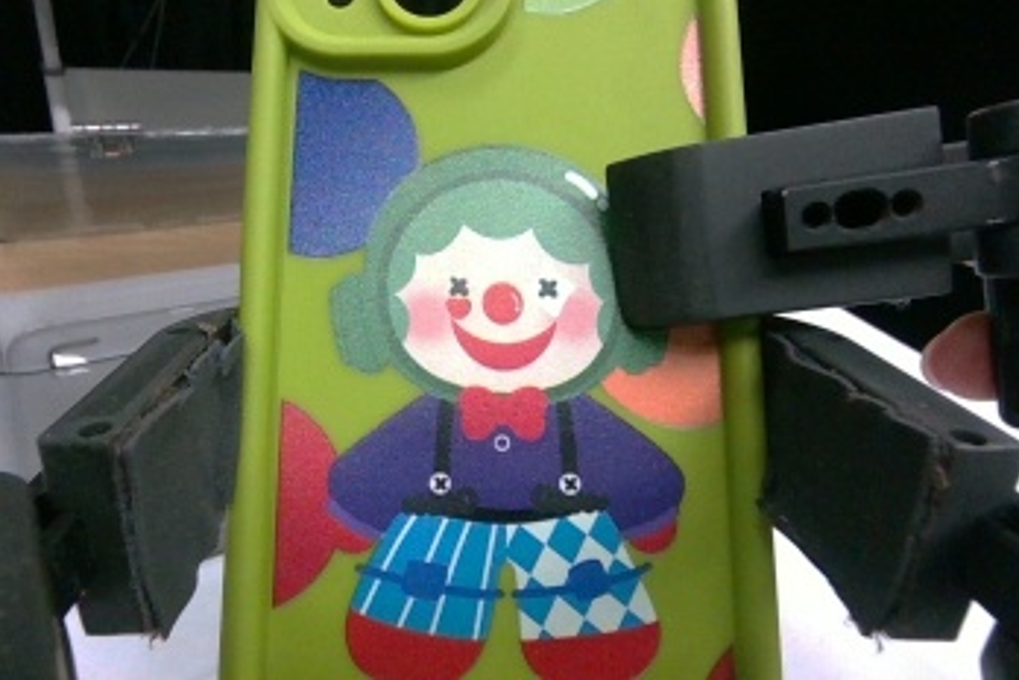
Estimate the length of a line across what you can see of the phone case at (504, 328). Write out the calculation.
Real size ≈ 6.6 cm
Opposite edges: (244, 328), (751, 328)
Size in the image = 751 − 244 = 507 px
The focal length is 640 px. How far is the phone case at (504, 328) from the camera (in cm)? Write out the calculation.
Depth = focal length × real size ÷ size in the image = 640 × 6.6 ÷ 507 = 8.3 cm
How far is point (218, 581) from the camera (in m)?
0.222
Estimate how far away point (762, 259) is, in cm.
8.2
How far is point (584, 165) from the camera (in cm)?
8.9
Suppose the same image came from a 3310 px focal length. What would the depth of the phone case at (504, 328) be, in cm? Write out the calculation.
Depth = focal length × real size ÷ size in the image = 3310 × 6.6 ÷ 507 = 43.1 cm
